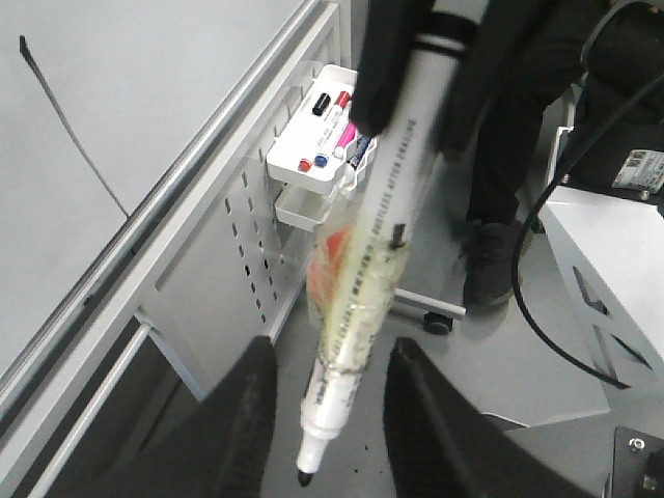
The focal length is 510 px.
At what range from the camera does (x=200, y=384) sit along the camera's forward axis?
58.4 cm

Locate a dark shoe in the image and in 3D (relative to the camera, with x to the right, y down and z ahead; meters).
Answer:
(486, 271), at (0.358, 0.100, 1.196)

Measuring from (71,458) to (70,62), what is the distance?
26.8 centimetres

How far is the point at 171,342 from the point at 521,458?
1.526 ft

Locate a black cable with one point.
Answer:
[527,317]

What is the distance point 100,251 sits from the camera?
363 mm

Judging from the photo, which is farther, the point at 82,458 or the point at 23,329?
the point at 23,329

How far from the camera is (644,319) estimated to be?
1.439 ft

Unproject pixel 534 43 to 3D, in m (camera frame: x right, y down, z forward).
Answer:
(0.048, -0.044, 0.124)

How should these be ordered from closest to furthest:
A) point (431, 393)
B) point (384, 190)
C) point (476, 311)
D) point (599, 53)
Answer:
point (431, 393) < point (384, 190) < point (599, 53) < point (476, 311)

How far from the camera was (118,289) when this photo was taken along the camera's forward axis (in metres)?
0.41

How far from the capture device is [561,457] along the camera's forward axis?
99mm

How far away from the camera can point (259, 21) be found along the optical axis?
0.49m

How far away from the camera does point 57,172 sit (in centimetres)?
30.7

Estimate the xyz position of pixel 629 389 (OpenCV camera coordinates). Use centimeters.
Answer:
(29.0, 15.8, 50.5)

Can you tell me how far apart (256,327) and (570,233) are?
17.41 inches

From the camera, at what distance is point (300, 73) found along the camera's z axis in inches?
25.07

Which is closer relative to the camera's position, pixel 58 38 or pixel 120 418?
pixel 120 418

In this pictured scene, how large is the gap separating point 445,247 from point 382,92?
4.169ft

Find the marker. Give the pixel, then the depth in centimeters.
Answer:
[379, 239], 12.7 centimeters
